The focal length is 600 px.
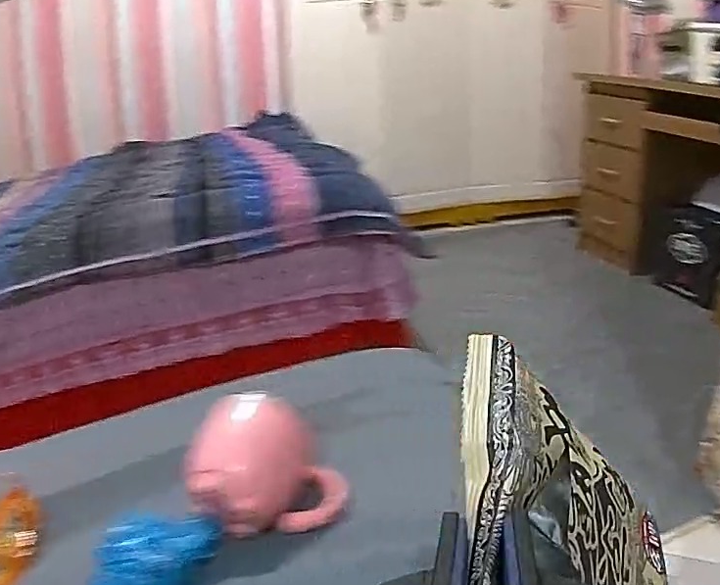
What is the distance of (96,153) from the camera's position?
2.895 meters

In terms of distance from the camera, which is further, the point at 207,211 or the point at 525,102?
the point at 525,102

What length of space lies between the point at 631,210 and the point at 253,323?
1.467 meters

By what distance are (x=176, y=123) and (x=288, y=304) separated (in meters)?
2.076

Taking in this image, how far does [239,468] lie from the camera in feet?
1.167

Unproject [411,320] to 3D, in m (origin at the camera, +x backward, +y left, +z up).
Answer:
(-1.874, -0.161, -0.087)

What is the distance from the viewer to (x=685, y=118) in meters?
1.681

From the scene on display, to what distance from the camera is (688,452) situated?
3.670 ft

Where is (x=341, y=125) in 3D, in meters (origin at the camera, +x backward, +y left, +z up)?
(-2.555, 0.098, 0.718)

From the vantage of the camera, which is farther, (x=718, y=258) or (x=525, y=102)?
(x=525, y=102)

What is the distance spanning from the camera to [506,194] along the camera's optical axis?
2817 millimetres

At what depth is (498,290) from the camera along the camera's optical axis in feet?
6.667

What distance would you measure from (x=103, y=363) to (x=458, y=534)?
1258 mm

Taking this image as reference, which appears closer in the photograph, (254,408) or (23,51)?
(254,408)

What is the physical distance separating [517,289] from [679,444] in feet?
3.147

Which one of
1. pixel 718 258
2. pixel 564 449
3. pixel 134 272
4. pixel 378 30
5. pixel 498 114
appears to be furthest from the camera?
pixel 498 114

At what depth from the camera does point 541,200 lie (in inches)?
112.28

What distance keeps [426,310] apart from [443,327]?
0.148m

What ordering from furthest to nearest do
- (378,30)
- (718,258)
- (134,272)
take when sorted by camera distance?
(378,30)
(718,258)
(134,272)

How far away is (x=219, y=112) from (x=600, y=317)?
217.3 centimetres

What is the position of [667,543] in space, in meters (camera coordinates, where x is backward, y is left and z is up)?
(-0.897, -0.533, -0.436)

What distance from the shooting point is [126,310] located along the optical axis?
3.930ft

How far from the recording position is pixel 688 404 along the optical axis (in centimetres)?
128.8
